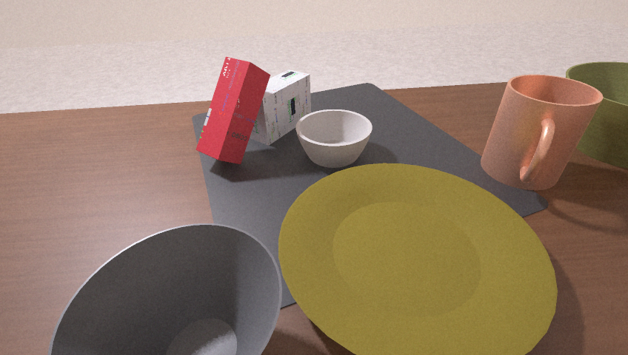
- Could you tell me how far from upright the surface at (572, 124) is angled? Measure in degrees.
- 0°
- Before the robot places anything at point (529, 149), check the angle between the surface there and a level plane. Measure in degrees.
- 90°
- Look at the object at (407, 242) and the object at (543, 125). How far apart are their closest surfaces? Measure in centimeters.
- 4cm
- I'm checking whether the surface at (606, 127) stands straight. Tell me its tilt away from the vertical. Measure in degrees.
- 25°
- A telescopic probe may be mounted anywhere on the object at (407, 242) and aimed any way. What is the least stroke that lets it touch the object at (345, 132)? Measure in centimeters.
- 2cm
